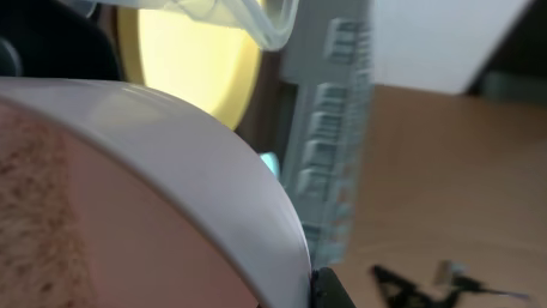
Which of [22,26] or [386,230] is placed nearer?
[22,26]

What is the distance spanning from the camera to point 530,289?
0.986 meters

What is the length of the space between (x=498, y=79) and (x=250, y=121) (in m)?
0.926

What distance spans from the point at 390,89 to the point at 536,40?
42.6cm

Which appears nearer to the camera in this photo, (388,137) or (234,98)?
(234,98)

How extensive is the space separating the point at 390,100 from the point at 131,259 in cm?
111.7

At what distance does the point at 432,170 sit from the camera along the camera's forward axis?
3.590 ft

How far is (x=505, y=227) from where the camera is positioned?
1.024 m

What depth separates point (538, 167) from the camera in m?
1.031

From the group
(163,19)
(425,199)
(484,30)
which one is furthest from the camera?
(425,199)

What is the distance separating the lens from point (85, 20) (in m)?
0.146

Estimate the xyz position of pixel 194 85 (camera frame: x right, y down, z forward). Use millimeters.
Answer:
(-61, -53, 308)

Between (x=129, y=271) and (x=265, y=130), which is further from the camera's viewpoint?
(x=265, y=130)

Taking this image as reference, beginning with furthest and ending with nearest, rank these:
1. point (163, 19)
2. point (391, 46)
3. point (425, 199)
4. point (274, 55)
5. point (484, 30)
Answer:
point (425, 199) → point (391, 46) → point (484, 30) → point (274, 55) → point (163, 19)

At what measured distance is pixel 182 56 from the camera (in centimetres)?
28.3

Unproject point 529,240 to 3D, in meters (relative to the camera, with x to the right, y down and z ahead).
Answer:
(0.698, 0.235, 1.007)

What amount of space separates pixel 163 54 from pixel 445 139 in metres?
1.018

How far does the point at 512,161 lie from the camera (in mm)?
1047

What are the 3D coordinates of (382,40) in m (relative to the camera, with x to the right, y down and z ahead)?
(0.258, -0.269, 0.899)

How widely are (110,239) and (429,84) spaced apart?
3.734ft

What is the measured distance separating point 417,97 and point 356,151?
0.308 metres

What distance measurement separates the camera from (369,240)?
1.107 m

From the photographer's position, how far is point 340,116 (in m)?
0.518
